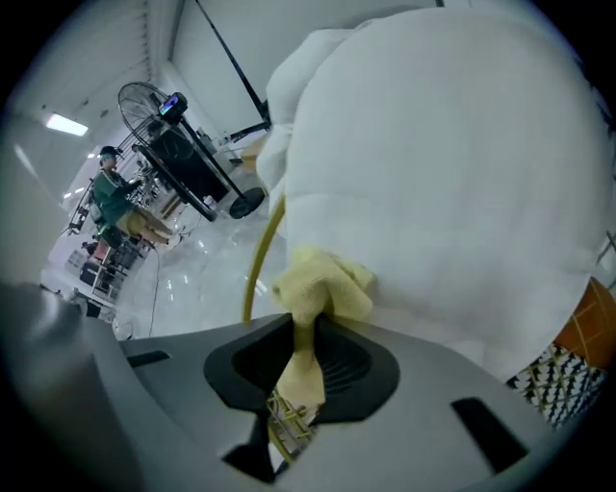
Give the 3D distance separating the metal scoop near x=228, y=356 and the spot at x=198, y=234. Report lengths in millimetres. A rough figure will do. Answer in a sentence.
No metal scoop in view, so I can't say.
Do you see a yellow cloth anywhere? Write 1 for yes and 0 for no.
1
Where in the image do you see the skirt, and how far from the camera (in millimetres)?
I don't see the skirt anywhere in the frame.
